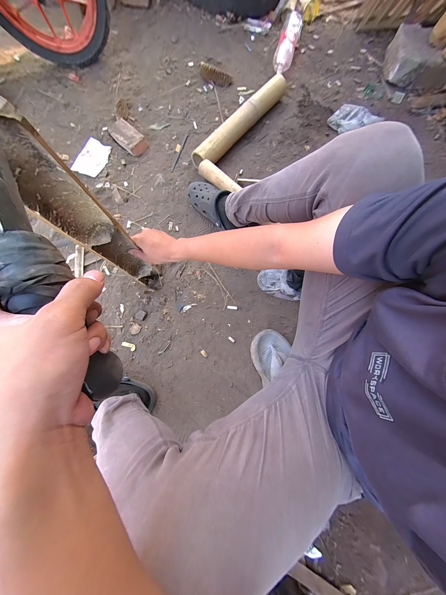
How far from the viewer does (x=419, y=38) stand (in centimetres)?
78.2

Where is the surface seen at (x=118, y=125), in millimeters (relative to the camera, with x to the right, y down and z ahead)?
(-427, -699, 787)

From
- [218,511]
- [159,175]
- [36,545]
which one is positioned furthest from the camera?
[159,175]

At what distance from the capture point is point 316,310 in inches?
15.78

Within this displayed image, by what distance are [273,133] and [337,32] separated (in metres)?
0.711

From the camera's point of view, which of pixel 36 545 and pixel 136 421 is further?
pixel 136 421

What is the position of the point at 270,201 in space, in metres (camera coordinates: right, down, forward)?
(0.109, -0.222, 0.449)

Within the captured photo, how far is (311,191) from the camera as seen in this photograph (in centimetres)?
34.4

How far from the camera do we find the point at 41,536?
0.303 ft

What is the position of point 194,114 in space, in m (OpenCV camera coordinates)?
(-0.122, -0.786, 0.832)

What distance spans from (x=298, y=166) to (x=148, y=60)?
113.6cm

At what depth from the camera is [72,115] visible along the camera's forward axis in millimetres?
826

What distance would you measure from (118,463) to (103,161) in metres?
0.983

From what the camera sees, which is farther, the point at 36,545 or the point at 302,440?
the point at 302,440

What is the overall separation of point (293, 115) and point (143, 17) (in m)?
0.921

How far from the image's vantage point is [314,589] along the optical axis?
45.7 centimetres

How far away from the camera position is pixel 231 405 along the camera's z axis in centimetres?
56.5

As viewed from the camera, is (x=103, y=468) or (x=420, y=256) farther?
(x=103, y=468)

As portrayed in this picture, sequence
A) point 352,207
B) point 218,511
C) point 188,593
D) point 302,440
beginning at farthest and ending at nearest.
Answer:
1. point 302,440
2. point 352,207
3. point 218,511
4. point 188,593

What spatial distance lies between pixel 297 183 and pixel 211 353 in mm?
488

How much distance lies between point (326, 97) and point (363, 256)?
107.9cm

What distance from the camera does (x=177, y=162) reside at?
77.9 cm

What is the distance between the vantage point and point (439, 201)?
0.181 meters
